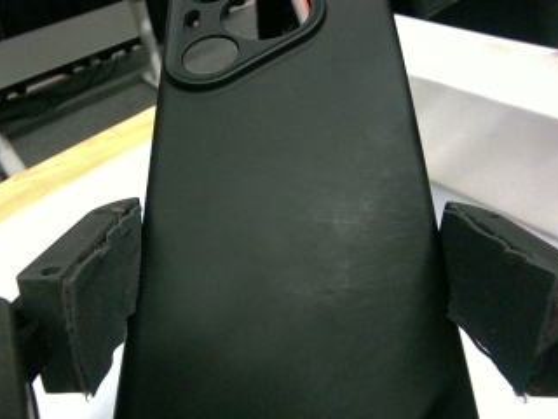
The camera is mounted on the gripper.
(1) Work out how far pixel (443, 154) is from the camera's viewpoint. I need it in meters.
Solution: About 0.321 meters.
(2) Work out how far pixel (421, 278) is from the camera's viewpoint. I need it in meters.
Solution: About 0.084 meters.
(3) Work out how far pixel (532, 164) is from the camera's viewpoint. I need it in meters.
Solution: About 0.274 meters.
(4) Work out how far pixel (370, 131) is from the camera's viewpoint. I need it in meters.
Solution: About 0.096 meters.
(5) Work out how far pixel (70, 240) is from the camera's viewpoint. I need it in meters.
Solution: About 0.070 meters.
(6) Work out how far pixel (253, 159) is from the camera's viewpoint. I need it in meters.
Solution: About 0.091 meters.
